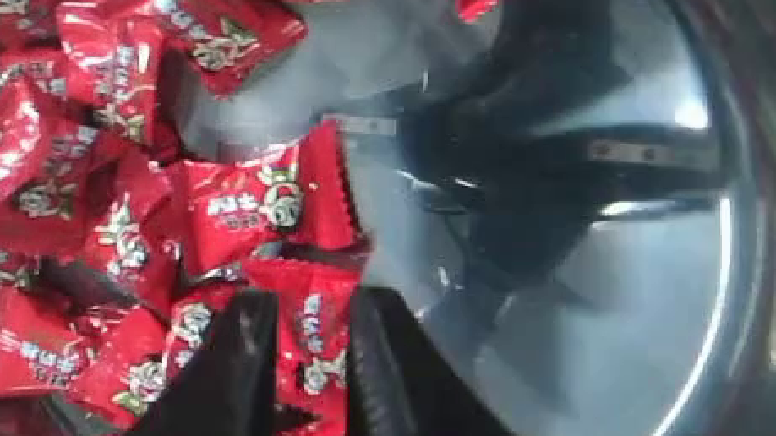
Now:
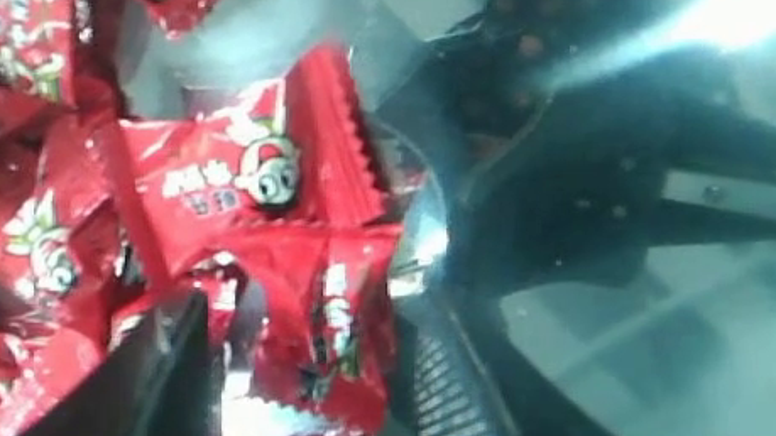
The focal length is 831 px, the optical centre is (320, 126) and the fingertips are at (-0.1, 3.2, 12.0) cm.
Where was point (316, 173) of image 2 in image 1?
[313, 210]
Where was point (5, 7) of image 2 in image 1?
[112, 77]
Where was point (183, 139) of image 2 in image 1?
[226, 177]
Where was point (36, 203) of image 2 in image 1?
[120, 209]
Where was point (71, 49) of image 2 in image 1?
[154, 105]
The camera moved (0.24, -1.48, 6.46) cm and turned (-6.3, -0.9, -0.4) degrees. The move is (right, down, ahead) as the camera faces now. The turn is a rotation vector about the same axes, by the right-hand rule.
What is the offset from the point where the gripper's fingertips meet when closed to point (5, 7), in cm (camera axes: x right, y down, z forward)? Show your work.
Same point in image 1: (112, 77)
Lens distortion: small
Without the rotation = (112, 77) rotated by (6.3, 0.9, 0.4) degrees = (124, -17)
Shift in x = 124 − 5 = 119 px
Pixels from centre = 124 − 320 = -196 px
Depth = (focal length × move right − pixels from centre × move ahead) / shift = (831 × 0.24 − (-196) × 6.46) / 119 = (199.44 − (-1266.16)) / 119 = 1465.6 / 119 = 12.3 cm
Right of the camera = (x − centre x) × depth / focal length = (5 − 320) × 12.3 / 831 = -4.7 cm
Down from the camera = (y − centre y) × depth / focal length = (7 − 126) × 12.3 / 831 = -1.8 cm
From the fingertips = (right, down, depth) − fingertips = (-4.7, -1.8, 12.3) − (-0.1, 3.2, 12.0) = (-4.6, -5.0, 0.3) cm
Between the fingers? no
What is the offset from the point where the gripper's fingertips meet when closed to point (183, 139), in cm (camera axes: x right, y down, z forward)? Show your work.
Same point in image 1: (226, 177)
Lens distortion: small
Without the rotation = (226, 177) rotated by (6.3, 0.9, 0.4) degrees = (239, 85)
Shift in x = 239 − 183 = 56 px
Pixels from centre = 239 − 320 = -81 px
Depth = (focal length × move right − pixels from centre × move ahead) / shift = (831 × 0.24 − (-81) × 6.46) / 56 = (199.44 − (-523.26)) / 56 = 722.7 / 56 = 12.9 cm
Right of the camera = (x − centre x) × depth / focal length = (183 − 320) × 12.9 / 831 = -2.1 cm
Down from the camera = (y − centre y) × depth / focal length = (139 − 126) × 12.9 / 831 = 0.2 cm
From the fingertips = (right, down, depth) − fingertips = (-2.1, 0.2, 12.9) − (-0.1, 3.2, 12.0) = (-2.0, -3.0, 0.9) cm
Between the fingers? no
